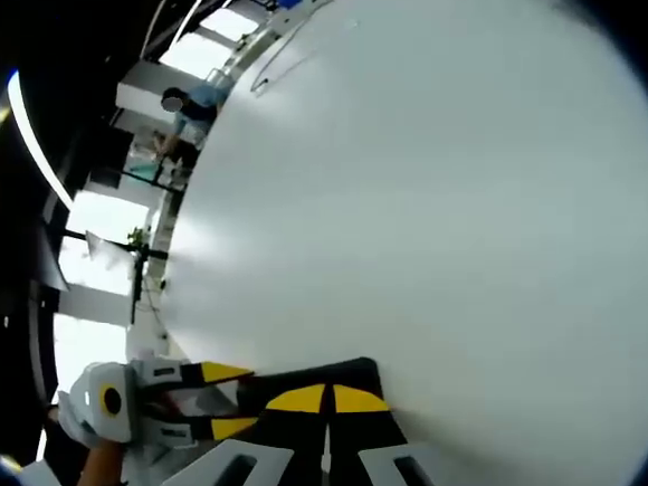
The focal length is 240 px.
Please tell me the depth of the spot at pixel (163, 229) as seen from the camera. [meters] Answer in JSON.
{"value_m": 1.861}

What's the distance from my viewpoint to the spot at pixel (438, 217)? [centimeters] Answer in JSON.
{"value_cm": 12.1}

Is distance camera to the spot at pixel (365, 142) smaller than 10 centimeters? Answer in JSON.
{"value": false}

